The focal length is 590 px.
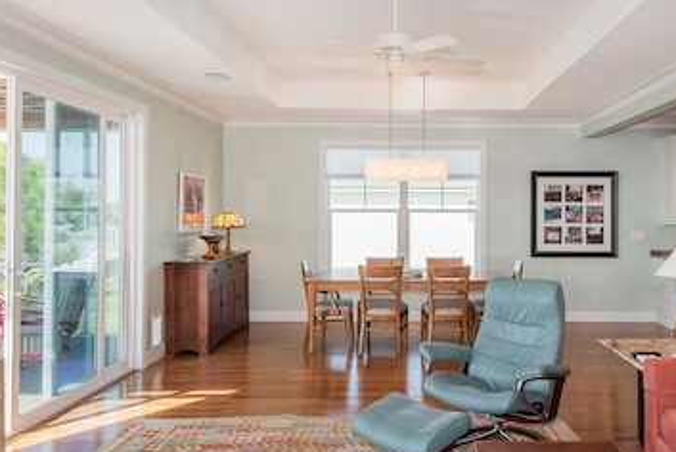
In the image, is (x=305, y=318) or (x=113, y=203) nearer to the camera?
(x=113, y=203)

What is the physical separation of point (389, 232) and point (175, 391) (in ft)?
11.0

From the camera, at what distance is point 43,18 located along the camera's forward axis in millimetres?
3701

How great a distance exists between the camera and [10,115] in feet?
12.8

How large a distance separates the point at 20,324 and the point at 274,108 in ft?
11.4

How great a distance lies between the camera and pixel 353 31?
15.3 ft

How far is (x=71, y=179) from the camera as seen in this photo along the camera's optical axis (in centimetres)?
461

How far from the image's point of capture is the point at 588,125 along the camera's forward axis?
666cm

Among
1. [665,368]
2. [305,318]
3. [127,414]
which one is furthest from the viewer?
[305,318]

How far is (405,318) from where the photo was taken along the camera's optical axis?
19.1 feet

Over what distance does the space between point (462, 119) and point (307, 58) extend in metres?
2.28

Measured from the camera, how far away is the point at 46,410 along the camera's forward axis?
4262 millimetres

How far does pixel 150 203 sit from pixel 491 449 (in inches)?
160

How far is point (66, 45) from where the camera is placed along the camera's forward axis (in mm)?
4170

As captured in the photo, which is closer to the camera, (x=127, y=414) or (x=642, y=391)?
(x=642, y=391)

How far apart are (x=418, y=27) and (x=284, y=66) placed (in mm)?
1847

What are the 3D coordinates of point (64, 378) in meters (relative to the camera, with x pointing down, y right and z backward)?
(1.09, -1.92, -4.57)

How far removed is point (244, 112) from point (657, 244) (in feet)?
17.2

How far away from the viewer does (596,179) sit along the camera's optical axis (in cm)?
692

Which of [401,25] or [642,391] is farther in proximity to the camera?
[401,25]

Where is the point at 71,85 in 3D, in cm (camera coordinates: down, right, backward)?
(-98, -181, -436)

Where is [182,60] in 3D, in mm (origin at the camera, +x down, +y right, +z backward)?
(-1247, -1134, -4584)

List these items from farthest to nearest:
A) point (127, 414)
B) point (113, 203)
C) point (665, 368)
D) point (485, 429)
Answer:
point (113, 203) → point (127, 414) → point (485, 429) → point (665, 368)
